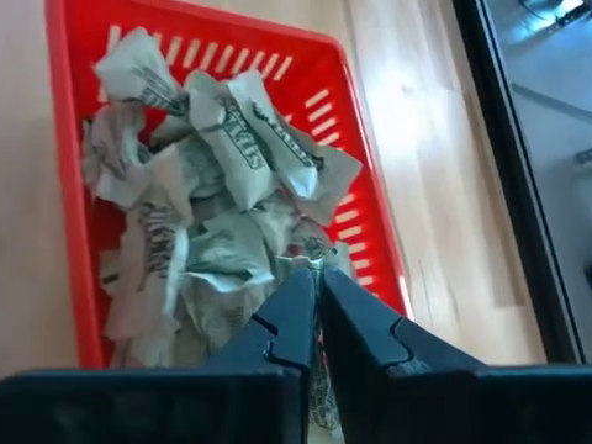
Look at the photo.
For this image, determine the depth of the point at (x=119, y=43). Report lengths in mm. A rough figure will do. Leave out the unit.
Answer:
132
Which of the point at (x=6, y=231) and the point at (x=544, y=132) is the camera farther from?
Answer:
point at (x=544, y=132)
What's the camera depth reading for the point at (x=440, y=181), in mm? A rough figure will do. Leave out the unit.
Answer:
283
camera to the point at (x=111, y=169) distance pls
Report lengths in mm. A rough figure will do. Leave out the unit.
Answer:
136
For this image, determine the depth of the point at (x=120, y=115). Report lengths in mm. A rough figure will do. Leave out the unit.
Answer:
143
